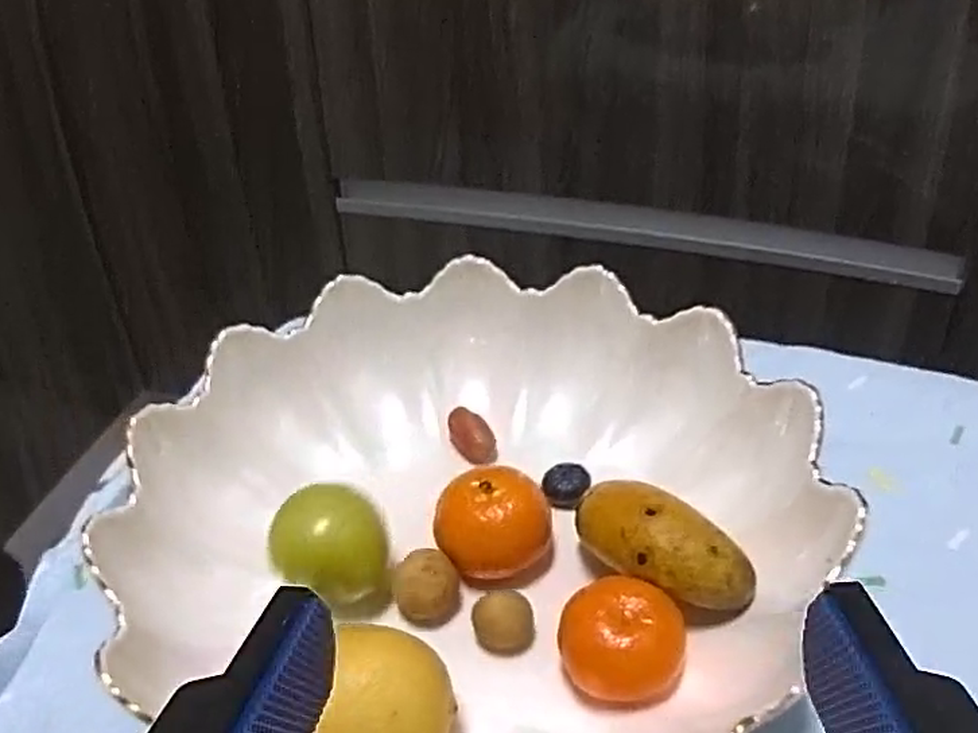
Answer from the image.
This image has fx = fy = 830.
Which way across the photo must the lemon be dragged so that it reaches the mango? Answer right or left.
right
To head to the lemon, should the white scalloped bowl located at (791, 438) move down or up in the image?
down
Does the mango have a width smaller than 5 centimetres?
yep
